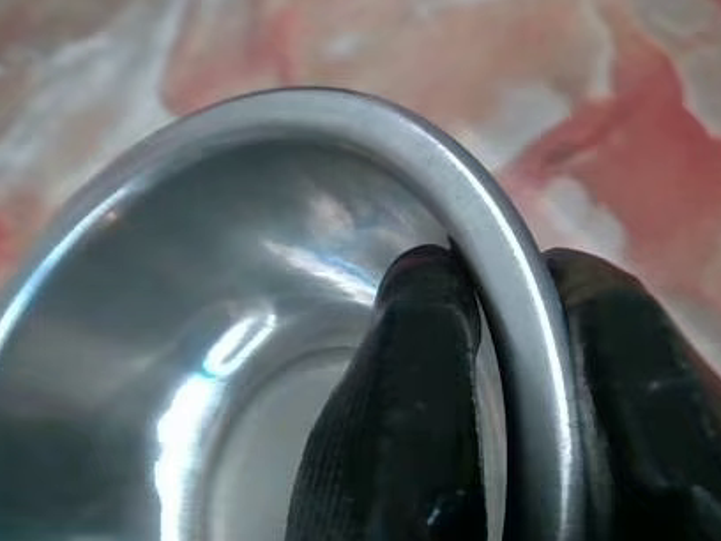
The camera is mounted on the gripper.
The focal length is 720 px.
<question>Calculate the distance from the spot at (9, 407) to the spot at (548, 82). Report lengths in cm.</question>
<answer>13.0</answer>
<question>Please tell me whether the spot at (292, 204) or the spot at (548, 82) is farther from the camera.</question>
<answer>spot at (548, 82)</answer>
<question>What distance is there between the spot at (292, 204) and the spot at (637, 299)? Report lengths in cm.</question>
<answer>6.9</answer>
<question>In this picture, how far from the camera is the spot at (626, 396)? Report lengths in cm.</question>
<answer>6.2</answer>
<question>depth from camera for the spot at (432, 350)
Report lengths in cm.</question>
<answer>6.8</answer>
